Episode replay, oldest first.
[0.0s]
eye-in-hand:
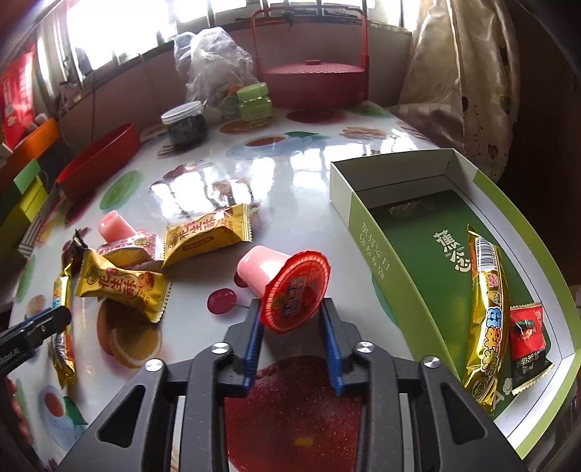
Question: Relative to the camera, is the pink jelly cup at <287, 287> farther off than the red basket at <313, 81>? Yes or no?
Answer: no

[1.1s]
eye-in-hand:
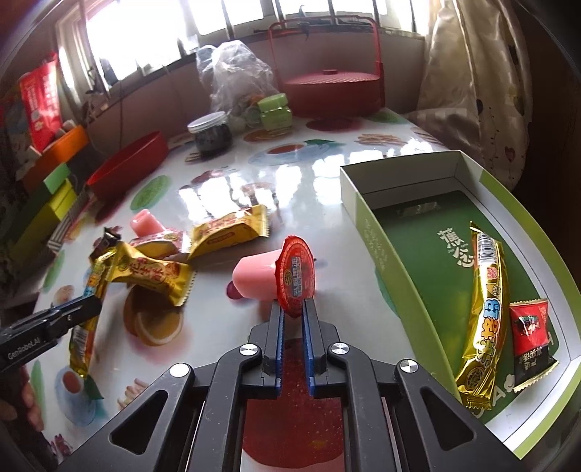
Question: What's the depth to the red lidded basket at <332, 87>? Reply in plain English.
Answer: It's 32.0 centimetres away.

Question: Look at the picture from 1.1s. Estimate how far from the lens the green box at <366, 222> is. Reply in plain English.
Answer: I'd estimate 14.5 centimetres.

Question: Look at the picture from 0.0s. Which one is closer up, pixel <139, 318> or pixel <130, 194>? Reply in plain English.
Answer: Pixel <139, 318> is closer to the camera.

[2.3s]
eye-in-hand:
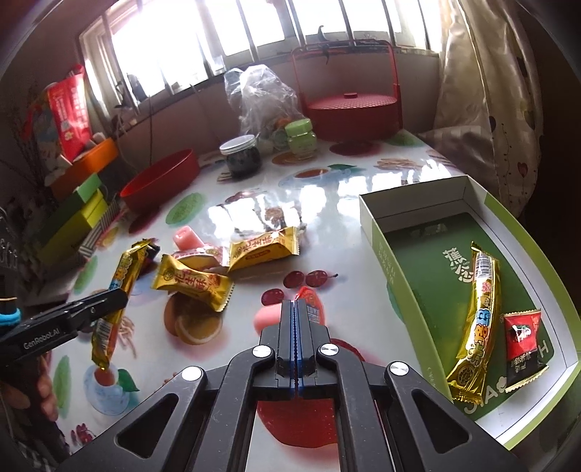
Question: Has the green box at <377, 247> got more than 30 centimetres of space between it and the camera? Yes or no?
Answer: no

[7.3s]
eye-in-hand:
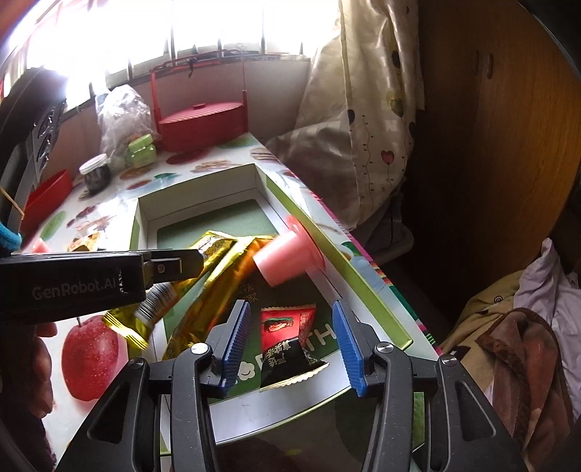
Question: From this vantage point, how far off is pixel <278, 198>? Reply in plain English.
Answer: Approximately 21.7 centimetres.

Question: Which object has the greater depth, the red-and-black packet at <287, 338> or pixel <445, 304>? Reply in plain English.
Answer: I'd go with pixel <445, 304>.

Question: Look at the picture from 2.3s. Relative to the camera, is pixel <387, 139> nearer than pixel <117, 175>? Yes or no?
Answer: yes

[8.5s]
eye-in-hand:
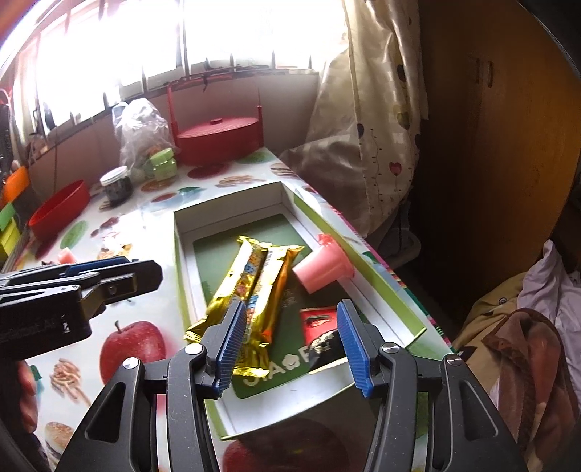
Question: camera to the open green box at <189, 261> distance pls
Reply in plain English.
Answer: Maybe 23.0 centimetres.

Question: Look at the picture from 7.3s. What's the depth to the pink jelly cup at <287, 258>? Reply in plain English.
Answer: About 15.2 centimetres.

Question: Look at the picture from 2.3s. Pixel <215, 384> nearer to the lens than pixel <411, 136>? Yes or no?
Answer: yes

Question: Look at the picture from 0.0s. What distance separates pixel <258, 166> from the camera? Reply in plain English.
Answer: Looks like 23.2 centimetres.

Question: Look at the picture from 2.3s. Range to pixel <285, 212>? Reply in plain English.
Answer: About 27.7 centimetres.

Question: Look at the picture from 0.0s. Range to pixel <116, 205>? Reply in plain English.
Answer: It's roughly 23.0 centimetres from the lens.

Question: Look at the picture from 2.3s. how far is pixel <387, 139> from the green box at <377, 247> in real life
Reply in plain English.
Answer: It comes to 31.9 centimetres.

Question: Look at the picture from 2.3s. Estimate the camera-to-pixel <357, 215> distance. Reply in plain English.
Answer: It's 24.1 centimetres away.

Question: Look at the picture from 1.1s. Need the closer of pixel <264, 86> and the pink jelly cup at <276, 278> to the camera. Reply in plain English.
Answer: The pink jelly cup at <276, 278> is closer.

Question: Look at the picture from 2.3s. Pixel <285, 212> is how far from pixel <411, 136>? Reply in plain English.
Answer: About 34.5 centimetres, straight-line.

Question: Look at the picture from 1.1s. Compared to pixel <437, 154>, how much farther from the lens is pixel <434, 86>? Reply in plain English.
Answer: Pixel <434, 86> is 25.5 centimetres farther back.

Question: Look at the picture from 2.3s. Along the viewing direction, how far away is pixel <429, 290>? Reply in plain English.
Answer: Pixel <429, 290> sits about 15.5 centimetres away.

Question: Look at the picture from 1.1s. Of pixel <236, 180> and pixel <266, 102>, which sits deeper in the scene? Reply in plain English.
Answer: Pixel <266, 102> is further.

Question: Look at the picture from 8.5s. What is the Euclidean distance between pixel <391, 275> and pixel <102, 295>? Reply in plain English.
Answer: Approximately 23.6 centimetres.

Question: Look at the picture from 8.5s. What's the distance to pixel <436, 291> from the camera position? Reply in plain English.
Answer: 82.9 centimetres, roughly.

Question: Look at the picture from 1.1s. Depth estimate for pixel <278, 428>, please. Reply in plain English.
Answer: Approximately 9.4 centimetres.

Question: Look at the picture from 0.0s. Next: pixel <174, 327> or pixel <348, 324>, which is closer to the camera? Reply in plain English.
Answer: Looks like pixel <348, 324>.

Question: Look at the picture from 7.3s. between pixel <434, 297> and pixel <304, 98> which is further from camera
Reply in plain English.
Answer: Pixel <434, 297> is further away.

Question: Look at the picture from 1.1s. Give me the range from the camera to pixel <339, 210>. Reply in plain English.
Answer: Somewhere near 19.4 centimetres.

